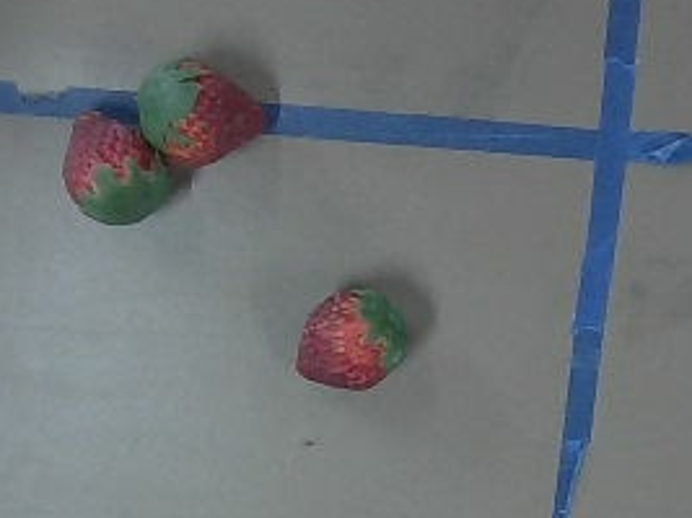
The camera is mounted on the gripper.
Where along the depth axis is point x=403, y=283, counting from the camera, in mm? The depth is 400 millimeters.
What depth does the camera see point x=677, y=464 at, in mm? Roughly 403 millimeters.
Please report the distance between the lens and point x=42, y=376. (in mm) Estimated at 416 millimeters.
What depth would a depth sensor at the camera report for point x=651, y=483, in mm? It's roughly 405 millimeters from the lens.
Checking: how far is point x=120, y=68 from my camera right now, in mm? 395 millimeters.
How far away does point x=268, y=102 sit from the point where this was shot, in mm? That's 393 millimeters.
